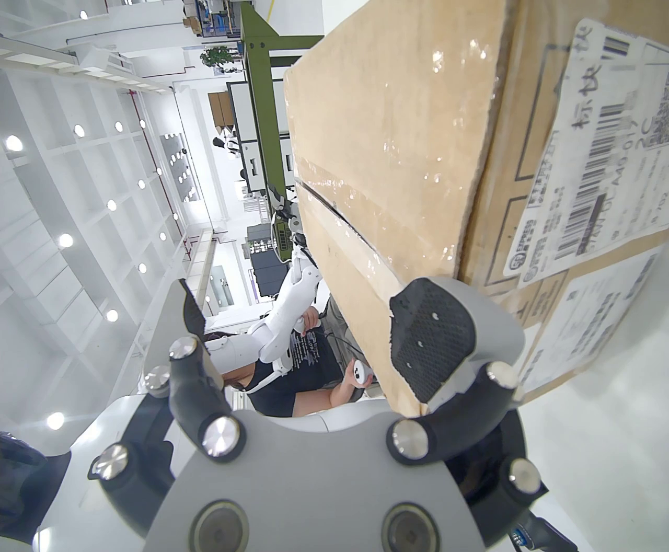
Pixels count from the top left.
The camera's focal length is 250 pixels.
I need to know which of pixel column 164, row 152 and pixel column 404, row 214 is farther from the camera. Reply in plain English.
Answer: That would be pixel column 164, row 152.
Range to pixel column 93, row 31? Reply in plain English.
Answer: About 4.37 m.
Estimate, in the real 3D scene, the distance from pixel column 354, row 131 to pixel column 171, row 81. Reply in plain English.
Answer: Close to 8.06 m.
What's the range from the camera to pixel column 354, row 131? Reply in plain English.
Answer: 0.14 m.
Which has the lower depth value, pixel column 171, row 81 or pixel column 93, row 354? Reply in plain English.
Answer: Pretty sure it's pixel column 93, row 354.
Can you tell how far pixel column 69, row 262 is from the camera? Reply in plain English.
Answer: Roughly 4.18 m.
